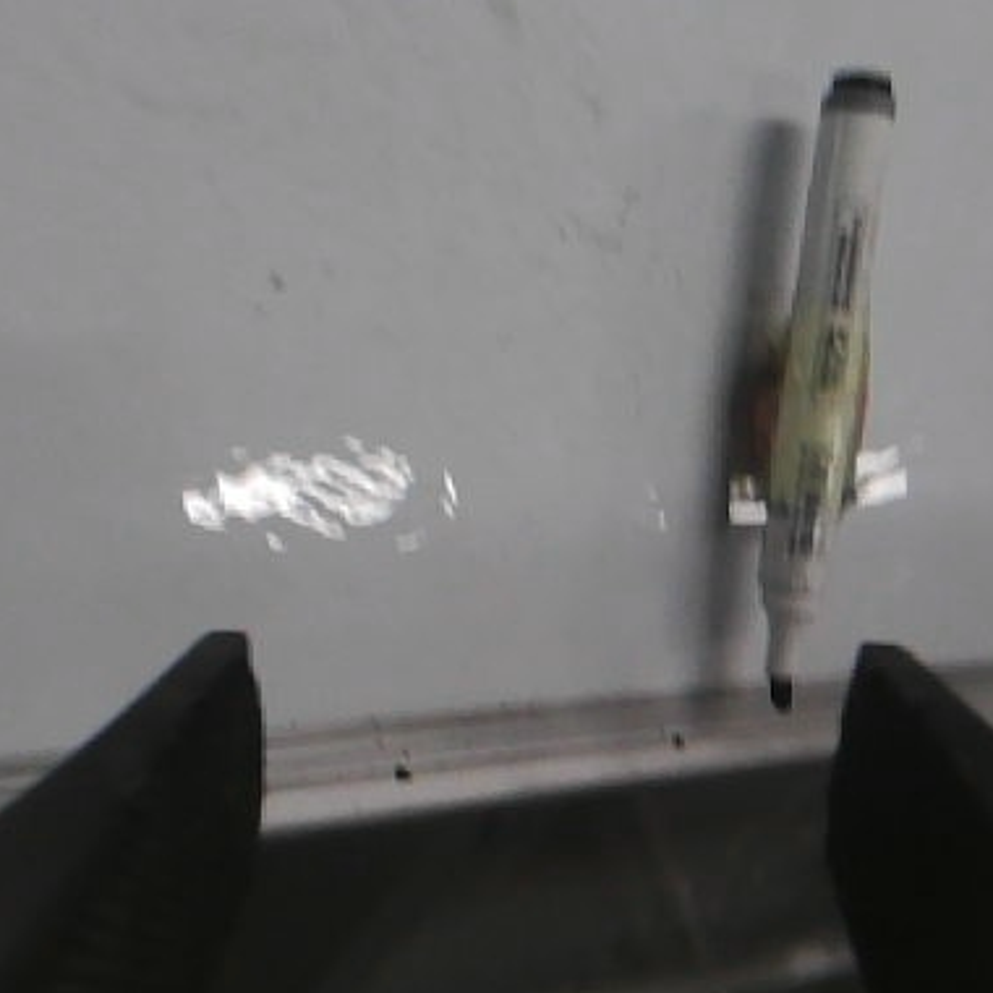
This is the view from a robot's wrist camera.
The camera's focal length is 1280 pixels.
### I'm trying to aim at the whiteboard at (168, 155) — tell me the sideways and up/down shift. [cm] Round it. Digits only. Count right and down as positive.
(-6, -3)

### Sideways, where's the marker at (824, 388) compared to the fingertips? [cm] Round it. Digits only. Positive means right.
6

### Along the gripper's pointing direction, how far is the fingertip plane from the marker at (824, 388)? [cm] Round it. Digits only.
14

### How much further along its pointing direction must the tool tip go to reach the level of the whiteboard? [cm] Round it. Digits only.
12

